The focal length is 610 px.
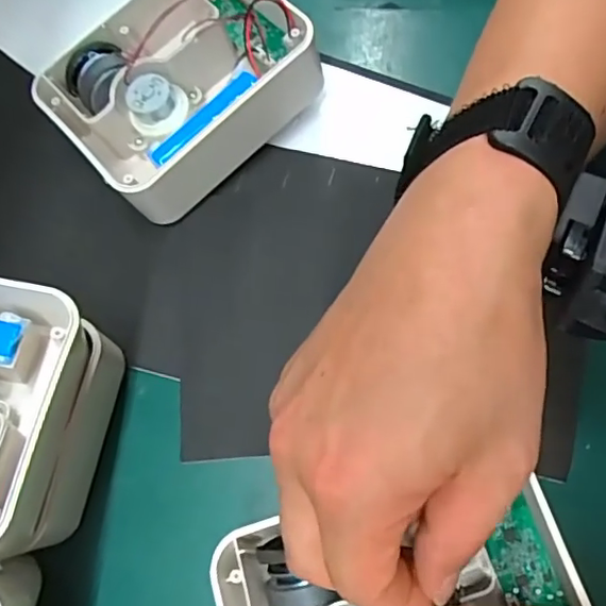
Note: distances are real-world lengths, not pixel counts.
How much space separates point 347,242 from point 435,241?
0.478ft

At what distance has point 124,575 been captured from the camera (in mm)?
271

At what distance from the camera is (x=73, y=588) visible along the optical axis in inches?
10.77

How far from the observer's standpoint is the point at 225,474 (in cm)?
28.3

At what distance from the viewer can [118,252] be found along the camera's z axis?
0.332 m

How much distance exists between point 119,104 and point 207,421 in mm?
167

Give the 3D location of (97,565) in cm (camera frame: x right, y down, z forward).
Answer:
(-9.1, 11.7, 27.5)

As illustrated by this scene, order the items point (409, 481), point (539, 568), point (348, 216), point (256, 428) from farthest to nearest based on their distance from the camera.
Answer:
point (348, 216), point (256, 428), point (539, 568), point (409, 481)

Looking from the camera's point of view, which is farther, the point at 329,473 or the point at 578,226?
the point at 578,226

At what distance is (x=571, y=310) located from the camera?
0.658ft

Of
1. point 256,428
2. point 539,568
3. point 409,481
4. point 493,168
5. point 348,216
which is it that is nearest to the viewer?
point 409,481

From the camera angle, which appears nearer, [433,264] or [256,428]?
[433,264]

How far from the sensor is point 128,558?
0.898ft

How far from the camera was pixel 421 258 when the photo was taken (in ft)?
0.565

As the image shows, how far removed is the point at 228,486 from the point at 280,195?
0.152 metres

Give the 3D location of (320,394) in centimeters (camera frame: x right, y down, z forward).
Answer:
(0.5, 2.7, 17.5)

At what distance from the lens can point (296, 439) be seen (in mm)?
174

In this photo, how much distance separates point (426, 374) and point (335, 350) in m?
0.033

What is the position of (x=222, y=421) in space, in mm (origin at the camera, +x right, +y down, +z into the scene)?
(-38, 56, 290)

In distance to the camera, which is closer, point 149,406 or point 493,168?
point 493,168

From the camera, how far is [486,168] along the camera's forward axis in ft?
0.589

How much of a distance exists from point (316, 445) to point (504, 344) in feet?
0.194

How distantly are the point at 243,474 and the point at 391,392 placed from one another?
5.60 inches
